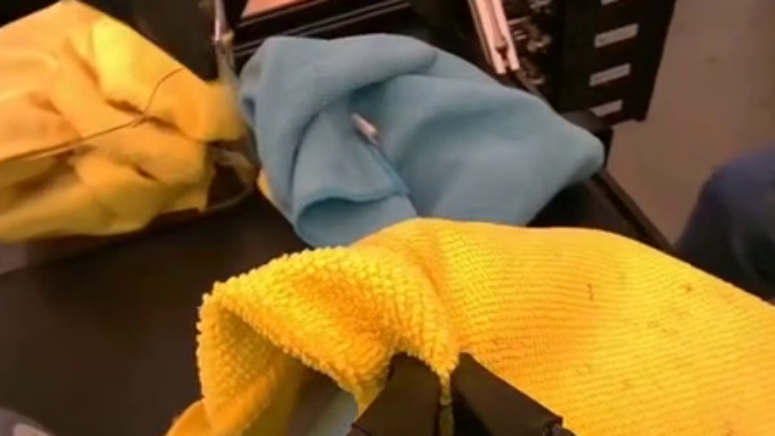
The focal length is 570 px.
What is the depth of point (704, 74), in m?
1.688
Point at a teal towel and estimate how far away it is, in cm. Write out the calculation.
Position in the image: (471, 153)
Opposite edges: (258, 141), (592, 135)
Size in the image = √((592 - 258)² + (141 - 135)²) = 334 px
Actual size ≈ 18.7 cm
Distance from the camera = focal length · actual size / size in the image = 570 · 18.7 / 334 = 31.9 cm
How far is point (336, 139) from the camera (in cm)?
31.7
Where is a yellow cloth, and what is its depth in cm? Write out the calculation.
Position in the image: (55, 83)
Opposite edges: (23, 239), (132, 31)
Size in the image = √((132 - 23)² + (239 - 31)²) = 235 px
Actual size ≈ 14.8 cm
Distance from the camera = focal length · actual size / size in the image = 570 · 14.8 / 235 = 35.9 cm
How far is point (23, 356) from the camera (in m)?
0.340
